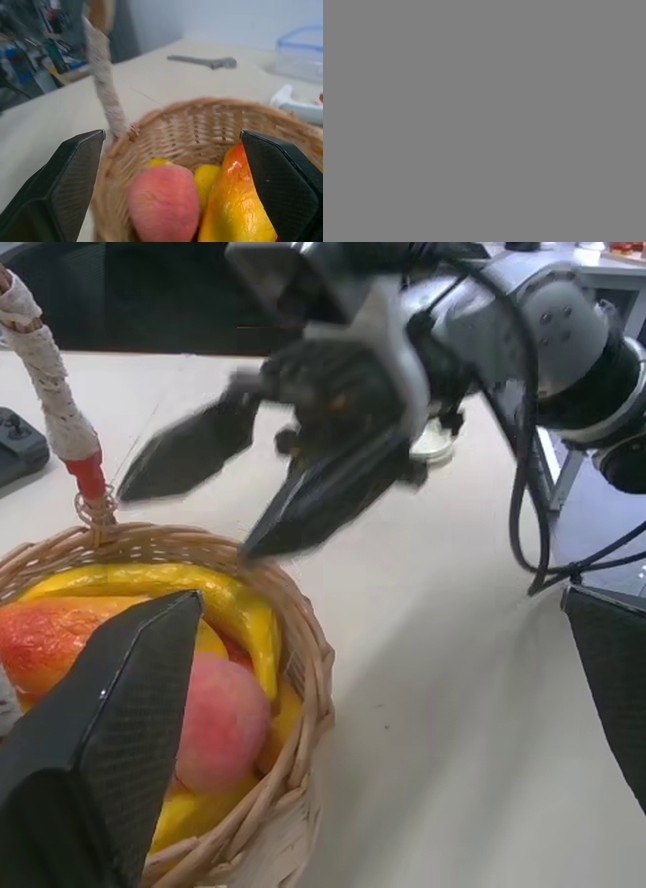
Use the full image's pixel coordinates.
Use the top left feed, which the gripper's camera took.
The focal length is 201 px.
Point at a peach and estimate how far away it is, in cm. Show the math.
Location: (163, 204)
Edges: (128, 203), (199, 203)
Span in pixels = 199 − 128 = 71 px
Actual span ≈ 5.8 cm
Depth = focal length × actual span / span in pixels = 201 × 5.8 / 71 = 16.4 cm
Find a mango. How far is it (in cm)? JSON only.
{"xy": [234, 201], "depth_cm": 15.3}
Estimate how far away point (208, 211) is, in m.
0.167
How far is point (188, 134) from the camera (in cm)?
25.4
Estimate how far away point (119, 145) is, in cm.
19.3
